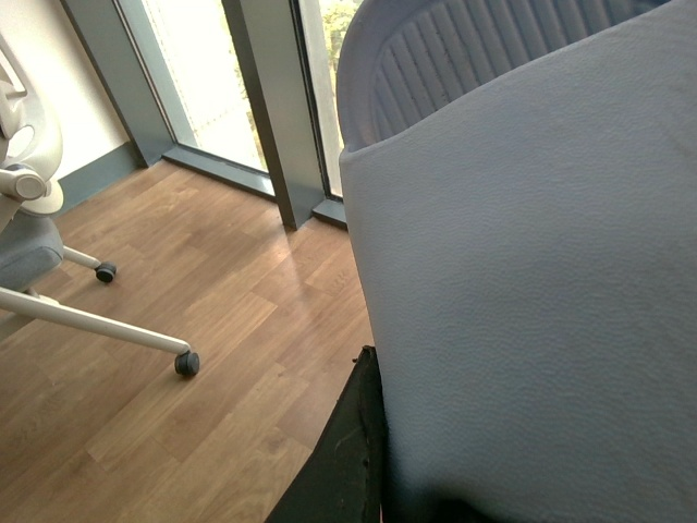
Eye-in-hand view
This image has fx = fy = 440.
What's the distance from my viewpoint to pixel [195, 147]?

about 168.7 centimetres

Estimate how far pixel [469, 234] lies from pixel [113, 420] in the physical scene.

about 102.7 centimetres

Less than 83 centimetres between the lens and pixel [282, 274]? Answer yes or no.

no

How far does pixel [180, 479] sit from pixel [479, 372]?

about 87.9 centimetres

